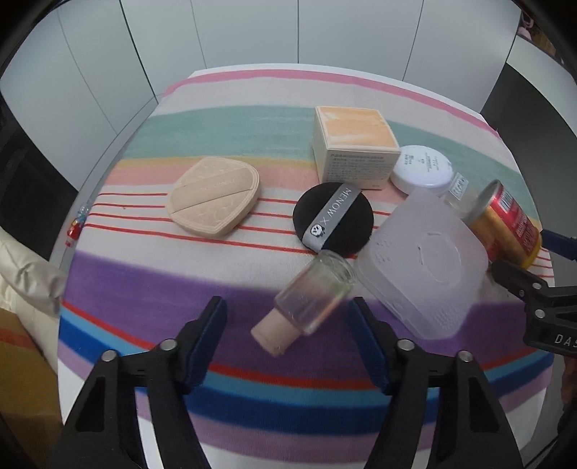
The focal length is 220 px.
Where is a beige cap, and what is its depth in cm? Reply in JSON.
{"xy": [275, 333], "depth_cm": 10.2}
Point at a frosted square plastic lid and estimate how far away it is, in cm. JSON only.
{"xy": [423, 262], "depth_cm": 11.2}
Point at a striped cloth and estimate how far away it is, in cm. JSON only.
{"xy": [309, 407], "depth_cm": 10.2}
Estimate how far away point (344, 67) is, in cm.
71.2
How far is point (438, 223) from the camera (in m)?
0.121
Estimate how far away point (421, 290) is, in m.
0.106
